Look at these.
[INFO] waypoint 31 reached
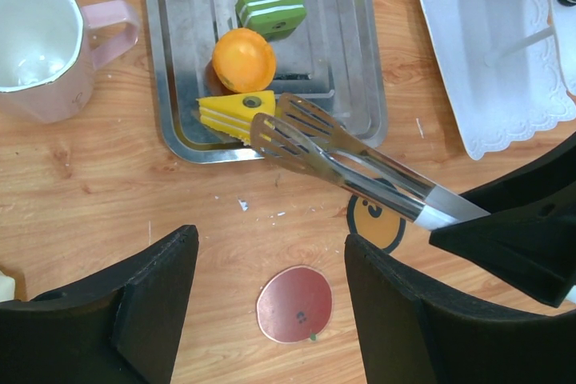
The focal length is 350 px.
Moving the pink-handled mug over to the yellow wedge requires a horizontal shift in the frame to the right.
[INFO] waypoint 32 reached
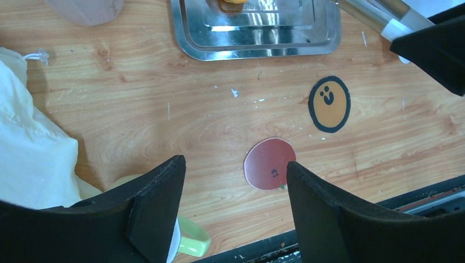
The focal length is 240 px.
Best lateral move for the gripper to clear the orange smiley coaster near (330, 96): left.
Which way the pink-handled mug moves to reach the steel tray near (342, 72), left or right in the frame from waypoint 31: right.
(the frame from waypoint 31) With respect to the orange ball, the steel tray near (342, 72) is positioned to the right in the frame.
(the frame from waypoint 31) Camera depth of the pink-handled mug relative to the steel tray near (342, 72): closer.
